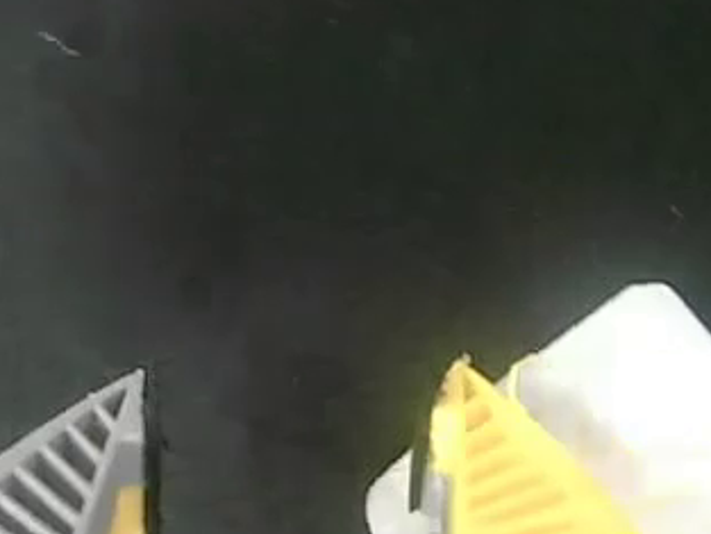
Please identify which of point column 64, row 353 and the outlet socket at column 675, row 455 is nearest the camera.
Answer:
The outlet socket at column 675, row 455.
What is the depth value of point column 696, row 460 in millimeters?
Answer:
118 mm.
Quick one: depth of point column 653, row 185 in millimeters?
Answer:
142 mm.
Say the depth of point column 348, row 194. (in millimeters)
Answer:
139 mm.
